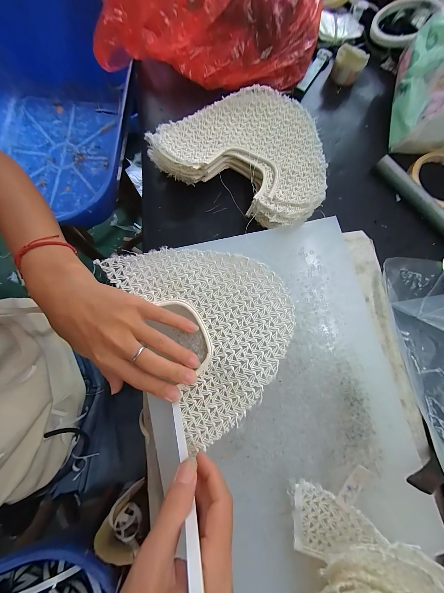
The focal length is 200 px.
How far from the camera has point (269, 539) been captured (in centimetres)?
19.3

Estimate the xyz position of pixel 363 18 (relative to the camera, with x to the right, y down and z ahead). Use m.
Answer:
(0.233, -0.456, 0.335)

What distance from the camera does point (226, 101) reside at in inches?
10.84

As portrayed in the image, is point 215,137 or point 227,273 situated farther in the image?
point 215,137

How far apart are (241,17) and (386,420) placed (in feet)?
1.821

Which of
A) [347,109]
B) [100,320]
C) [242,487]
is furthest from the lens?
[347,109]

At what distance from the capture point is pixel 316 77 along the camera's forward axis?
337 mm

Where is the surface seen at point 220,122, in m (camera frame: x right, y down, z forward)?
(-0.002, -0.236, 0.277)

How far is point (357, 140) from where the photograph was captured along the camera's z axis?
33.6 centimetres

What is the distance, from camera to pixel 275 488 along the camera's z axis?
20.1cm

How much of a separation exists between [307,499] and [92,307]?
269 millimetres

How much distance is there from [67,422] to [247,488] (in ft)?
0.856

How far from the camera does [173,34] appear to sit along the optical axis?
301 millimetres

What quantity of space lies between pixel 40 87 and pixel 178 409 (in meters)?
1.025

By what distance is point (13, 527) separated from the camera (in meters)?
0.308

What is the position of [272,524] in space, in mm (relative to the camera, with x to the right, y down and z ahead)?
(49, 219, 196)

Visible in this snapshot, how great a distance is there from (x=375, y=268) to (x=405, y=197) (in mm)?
148

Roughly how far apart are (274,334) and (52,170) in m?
0.770

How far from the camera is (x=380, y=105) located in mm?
345

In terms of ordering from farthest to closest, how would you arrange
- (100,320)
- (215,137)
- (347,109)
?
(347,109)
(215,137)
(100,320)

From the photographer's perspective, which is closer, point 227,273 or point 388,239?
point 227,273

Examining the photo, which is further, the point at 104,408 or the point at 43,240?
the point at 104,408

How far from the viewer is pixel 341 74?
0.325m
